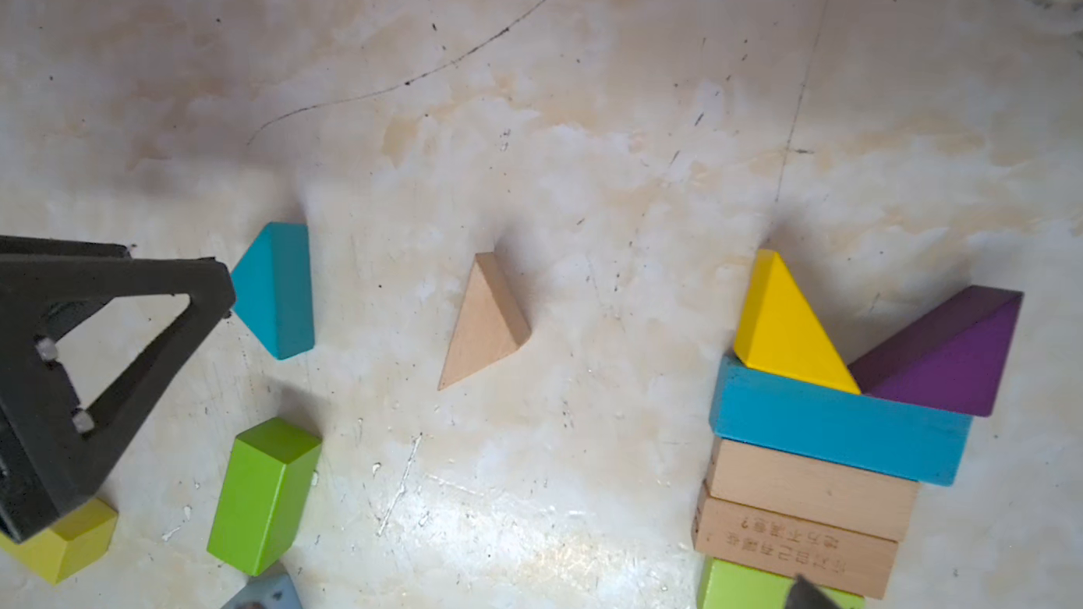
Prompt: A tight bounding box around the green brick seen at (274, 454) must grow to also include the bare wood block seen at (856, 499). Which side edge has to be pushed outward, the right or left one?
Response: Right.

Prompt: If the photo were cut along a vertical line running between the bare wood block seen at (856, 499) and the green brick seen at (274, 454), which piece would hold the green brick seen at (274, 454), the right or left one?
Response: Left.

